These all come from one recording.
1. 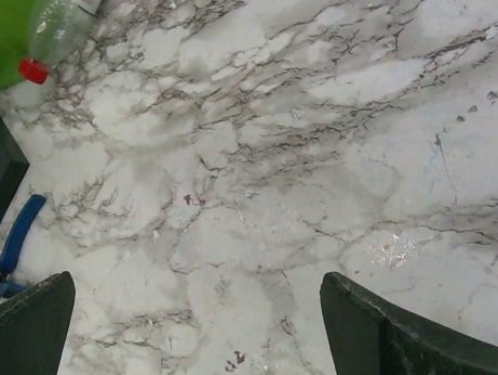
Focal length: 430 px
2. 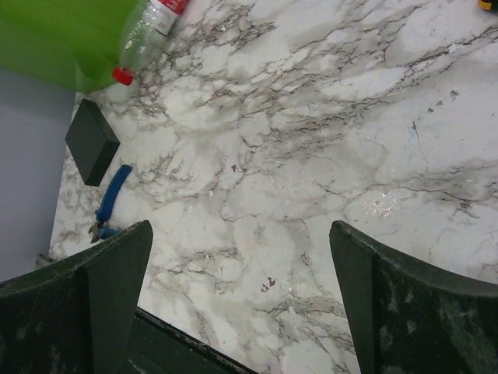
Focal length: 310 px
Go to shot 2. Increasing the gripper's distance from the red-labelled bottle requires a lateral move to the right.
